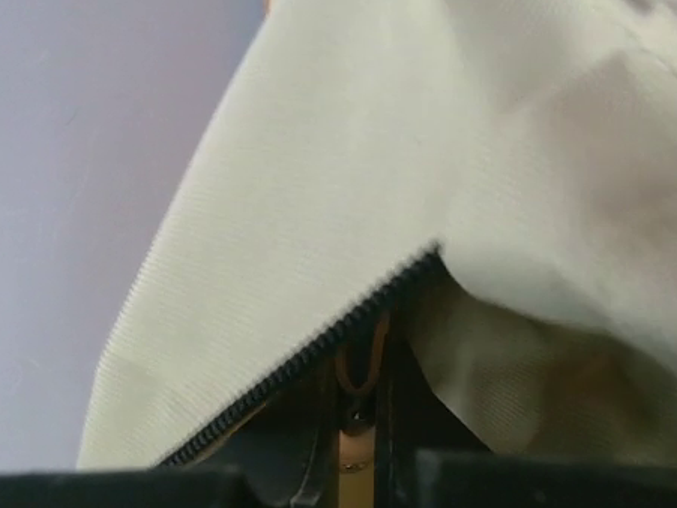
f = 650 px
pixel 330,402 depth value ... 3.9 inches.
pixel 481,328 depth value ... 4.3 inches.
pixel 23,381 depth value ... 24.5 inches.
